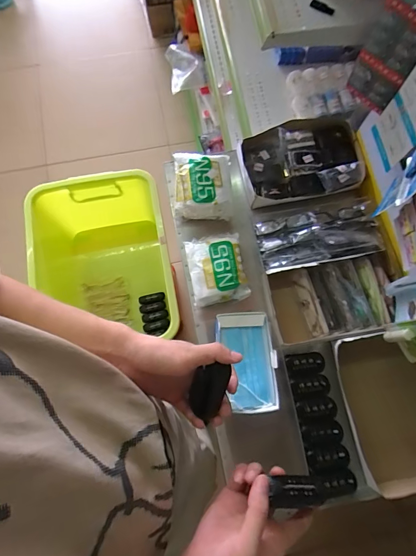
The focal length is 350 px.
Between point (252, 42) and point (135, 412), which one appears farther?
point (252, 42)

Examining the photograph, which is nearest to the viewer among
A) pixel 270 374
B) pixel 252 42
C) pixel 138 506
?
pixel 138 506

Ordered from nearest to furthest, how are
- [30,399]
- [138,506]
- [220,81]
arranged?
[30,399] < [138,506] < [220,81]

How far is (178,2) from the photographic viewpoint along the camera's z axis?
5.829 ft

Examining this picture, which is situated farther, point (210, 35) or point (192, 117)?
point (192, 117)

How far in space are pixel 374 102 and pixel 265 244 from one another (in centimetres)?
35.1

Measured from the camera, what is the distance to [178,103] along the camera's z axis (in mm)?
1784

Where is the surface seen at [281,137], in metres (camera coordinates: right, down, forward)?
(0.177, -0.337, 0.831)

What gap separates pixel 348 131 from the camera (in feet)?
2.783

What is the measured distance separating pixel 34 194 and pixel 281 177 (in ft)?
2.279

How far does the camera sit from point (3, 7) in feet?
6.700

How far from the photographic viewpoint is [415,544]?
1305 mm

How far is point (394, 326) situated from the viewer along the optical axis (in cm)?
58.8

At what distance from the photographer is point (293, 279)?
2.512 ft

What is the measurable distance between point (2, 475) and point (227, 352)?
9.10 inches

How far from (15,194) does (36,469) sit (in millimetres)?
1894

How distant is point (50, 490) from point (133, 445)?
0.105 m

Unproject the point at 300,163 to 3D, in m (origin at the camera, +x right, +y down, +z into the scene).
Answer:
(0.221, -0.273, 0.827)

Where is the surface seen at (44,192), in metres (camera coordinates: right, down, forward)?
(-0.473, -0.247, 1.002)

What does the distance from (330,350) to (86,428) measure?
0.553 meters

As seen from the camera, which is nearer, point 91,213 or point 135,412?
point 135,412

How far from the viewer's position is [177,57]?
68.47 inches

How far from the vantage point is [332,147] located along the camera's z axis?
833mm
